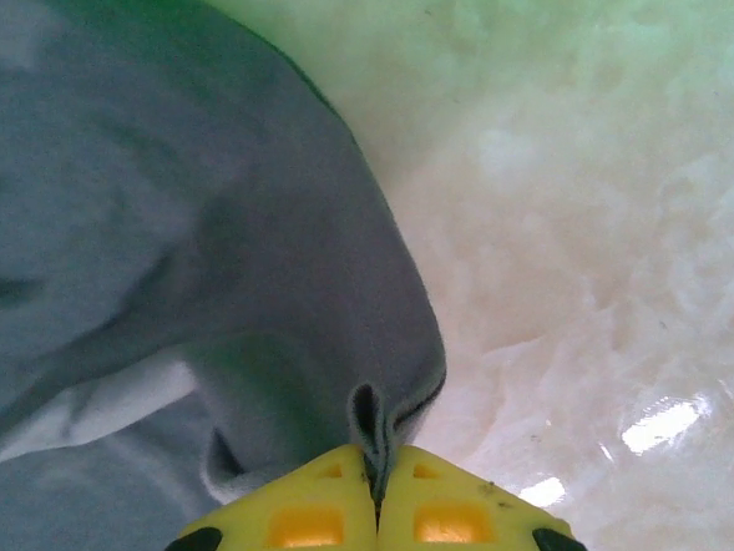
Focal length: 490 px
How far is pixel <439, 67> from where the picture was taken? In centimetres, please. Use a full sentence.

Pixel <439, 67> appears at a camera distance of 17.2 centimetres.

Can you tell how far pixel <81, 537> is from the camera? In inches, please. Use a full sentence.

From the lens, pixel <81, 537> is about 8.5 inches away.

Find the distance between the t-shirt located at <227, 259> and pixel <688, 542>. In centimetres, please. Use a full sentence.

The 3D distance between the t-shirt located at <227, 259> and pixel <688, 542> comes to 20.6 centimetres.

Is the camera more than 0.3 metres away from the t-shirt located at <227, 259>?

No

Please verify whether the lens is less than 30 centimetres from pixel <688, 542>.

Yes

